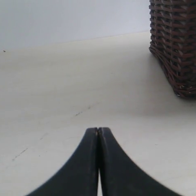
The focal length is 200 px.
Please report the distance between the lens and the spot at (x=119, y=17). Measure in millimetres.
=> 626 millimetres
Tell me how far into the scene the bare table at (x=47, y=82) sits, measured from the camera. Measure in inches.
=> 18.8 inches
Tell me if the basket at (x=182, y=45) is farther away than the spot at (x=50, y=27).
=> No
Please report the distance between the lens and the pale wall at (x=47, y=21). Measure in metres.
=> 0.608 metres
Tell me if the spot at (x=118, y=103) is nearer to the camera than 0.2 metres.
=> No
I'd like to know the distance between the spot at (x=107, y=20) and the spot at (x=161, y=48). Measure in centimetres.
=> 23.3 centimetres
